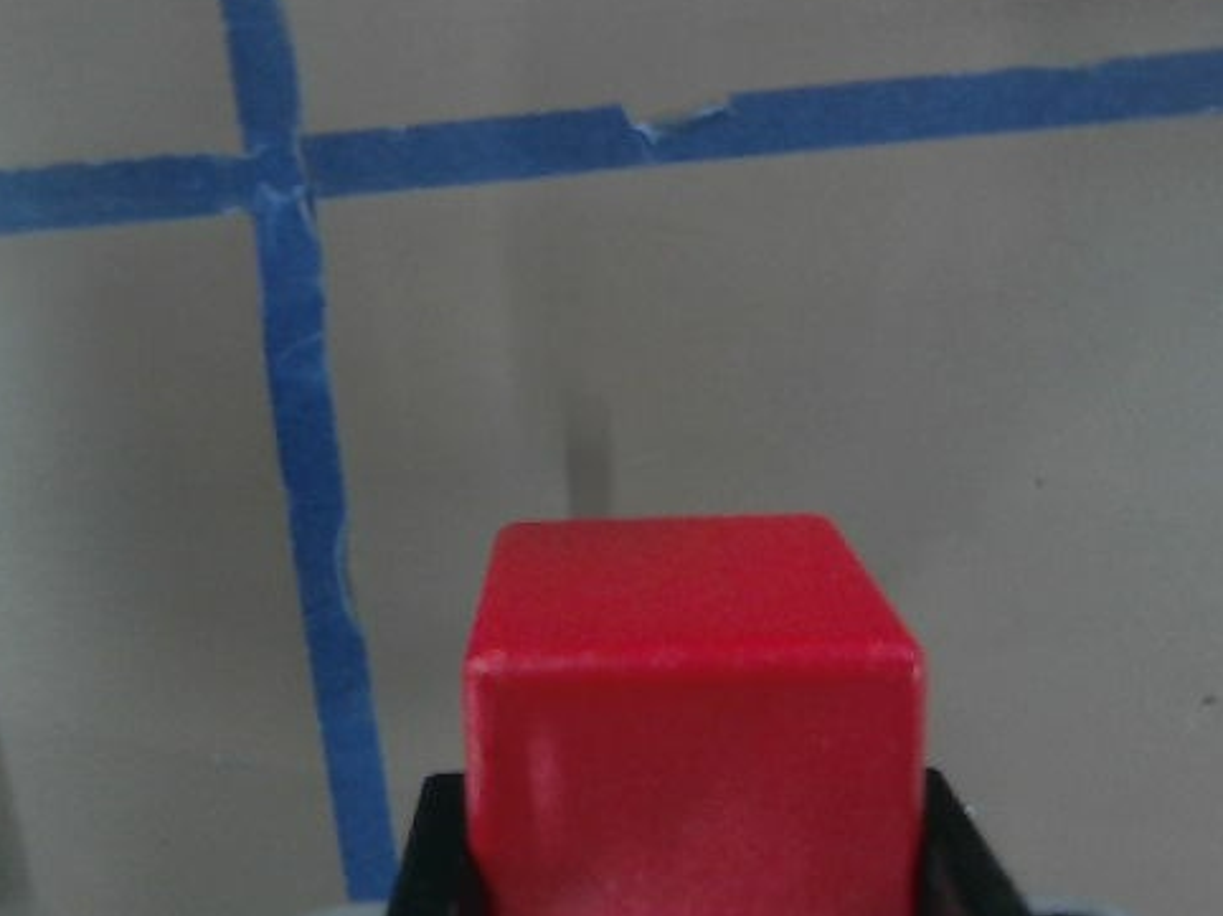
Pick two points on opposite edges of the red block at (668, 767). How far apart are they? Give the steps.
Real size ≈ 5.1 cm
Edge pixels: (468, 767), (919, 767)
Size in pixels = 919 − 468 = 451 px
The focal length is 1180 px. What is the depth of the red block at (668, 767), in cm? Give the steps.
Distance from the camera = focal length × real size ÷ size in pixels = 1180 × 5.1 ÷ 451 = 13.3 cm
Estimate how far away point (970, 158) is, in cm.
18.6
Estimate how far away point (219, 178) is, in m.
0.18
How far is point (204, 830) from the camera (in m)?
0.21
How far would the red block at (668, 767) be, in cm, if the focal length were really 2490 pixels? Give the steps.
Distance from the camera = focal length × real size ÷ size in pixels = 2490 × 5.1 ÷ 451 = 28.2 cm
